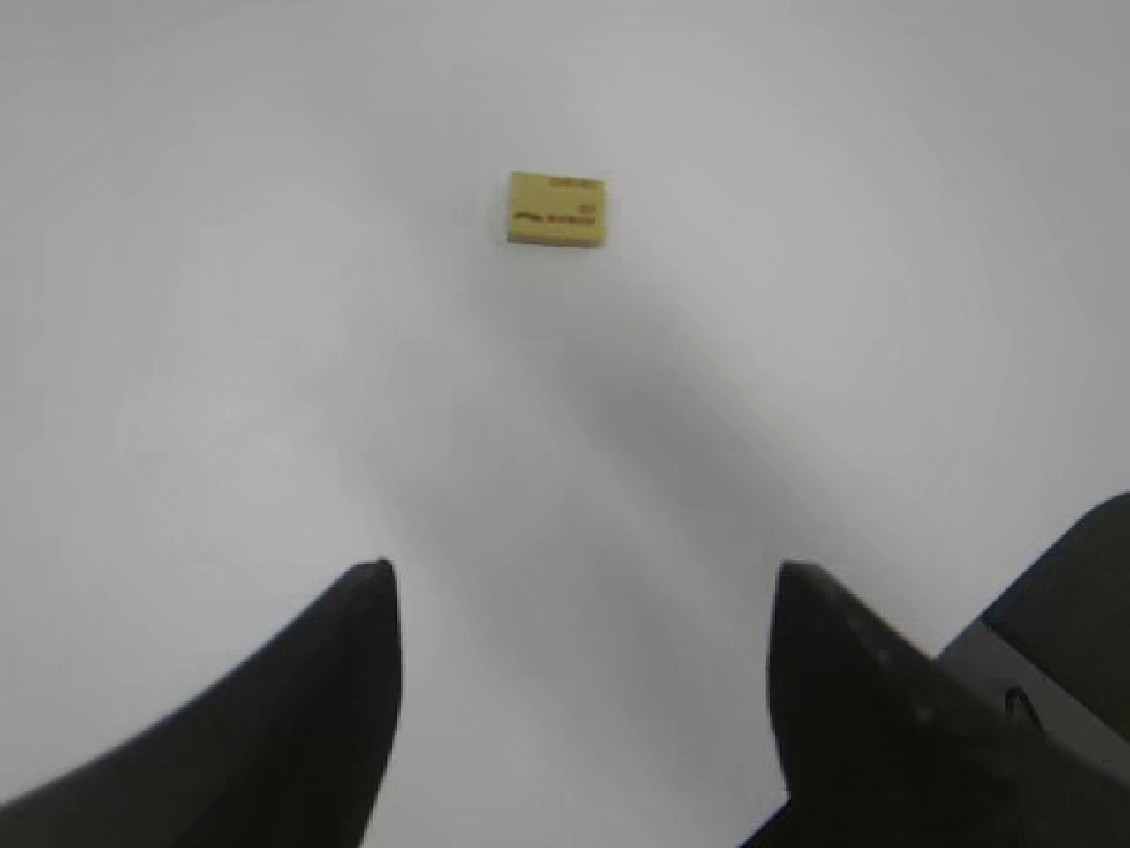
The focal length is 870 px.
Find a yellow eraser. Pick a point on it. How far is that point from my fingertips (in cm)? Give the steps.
Where the fingertips would meet: at (584, 649), depth ≈ 12.0 cm
Yellow eraser: at (555, 211), depth ≈ 28.9 cm
Ahead = object depth − fingertip depth = 28.9 − 12.0 = 16.9 cm
Right of the fingertips ≈ -0.6 cm
Down from the fingertips ≈ -9.6 cm
Total distance = √(ahead² + right² + down²) = √(16.9² + (-0.6)² + (-9.6)²) = 19.4 cm
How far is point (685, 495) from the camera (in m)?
0.297
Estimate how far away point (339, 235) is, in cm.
29.3
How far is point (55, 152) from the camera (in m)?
0.287
